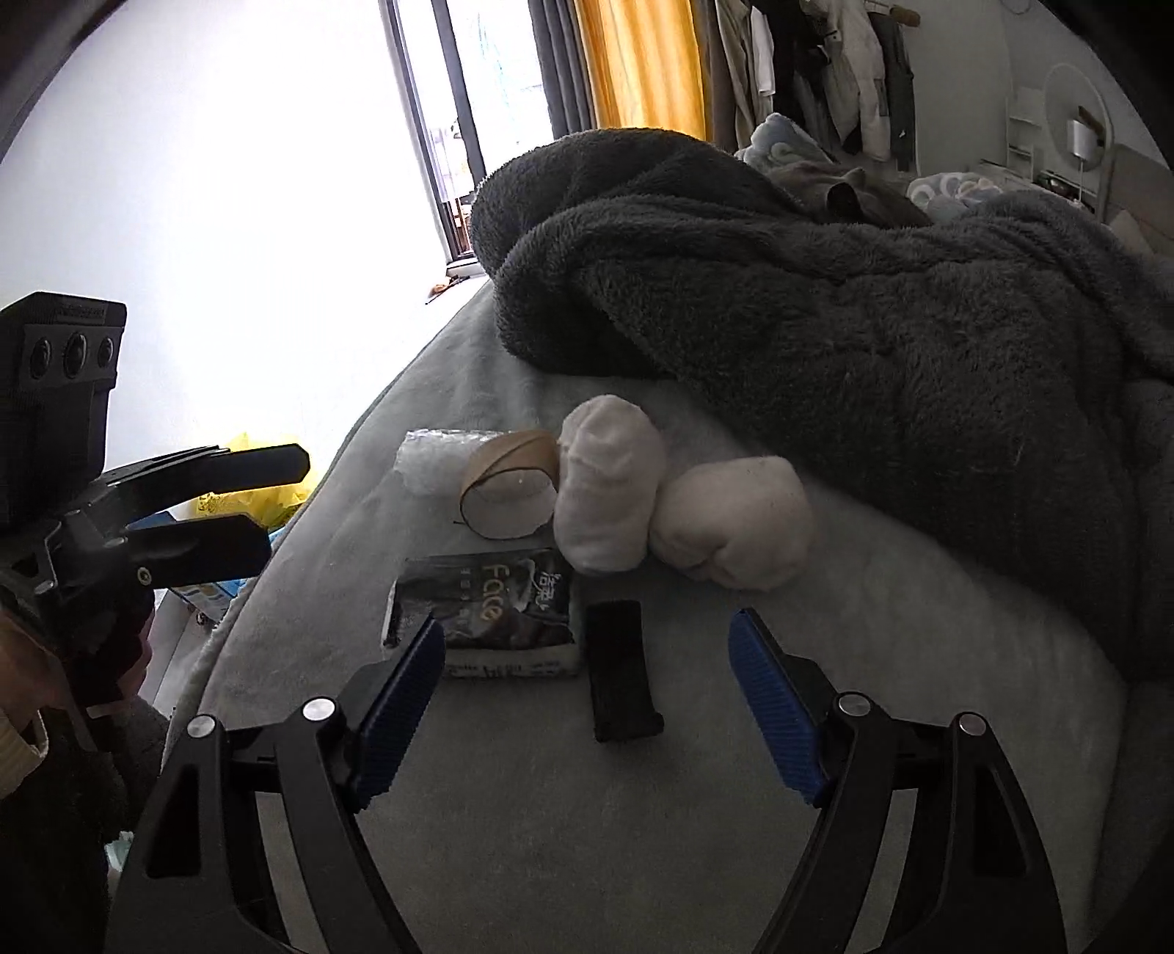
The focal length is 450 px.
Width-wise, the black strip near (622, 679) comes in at 2.0 cm.
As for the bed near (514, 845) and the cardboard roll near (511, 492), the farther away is the cardboard roll.
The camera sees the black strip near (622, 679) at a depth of 14.3 cm.
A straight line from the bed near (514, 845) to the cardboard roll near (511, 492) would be 15.9 cm long.
